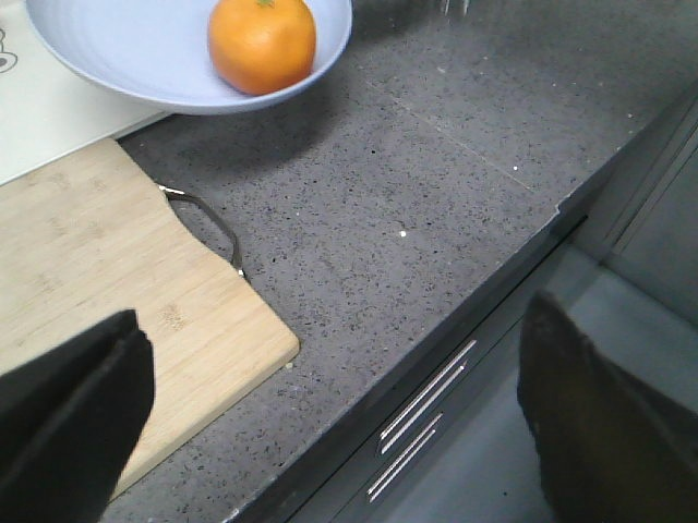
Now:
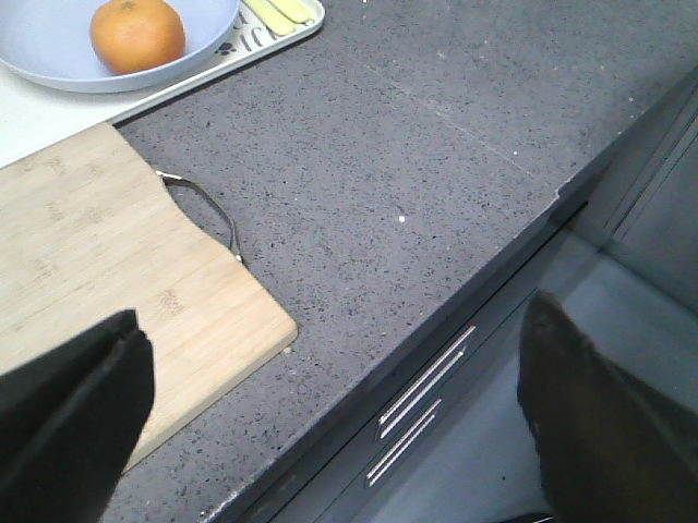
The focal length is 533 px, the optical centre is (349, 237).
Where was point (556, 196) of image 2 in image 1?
[557, 211]
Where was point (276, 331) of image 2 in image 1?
[278, 347]
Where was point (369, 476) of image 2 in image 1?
[369, 492]
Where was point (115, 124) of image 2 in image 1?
[118, 140]
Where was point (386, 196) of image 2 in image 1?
[388, 211]
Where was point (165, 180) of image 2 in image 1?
[168, 195]
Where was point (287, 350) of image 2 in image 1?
[289, 365]
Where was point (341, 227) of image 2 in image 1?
[343, 242]
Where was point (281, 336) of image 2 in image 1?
[283, 351]
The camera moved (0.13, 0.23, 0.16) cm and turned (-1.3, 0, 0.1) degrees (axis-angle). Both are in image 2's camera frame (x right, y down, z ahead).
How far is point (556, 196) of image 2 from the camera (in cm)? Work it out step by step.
In image 1: (557, 211)
Lens distortion: small
Without the rotation = (557, 211) rotated by (1.3, 0, -0.1) degrees = (557, 198)
Parallax in y = 198 - 196 = 2 px, too small to triangulate
Estimated depth ≈ 40.9 cm
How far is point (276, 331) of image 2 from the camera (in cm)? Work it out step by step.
In image 1: (278, 347)
Lens distortion: small
Without the rotation = (278, 347) rotated by (1.3, 0, -0.1) degrees = (278, 335)
Parallax in y = 335 - 331 = 4 px, too small to triangulate
Estimated depth ≈ 31.9 cm
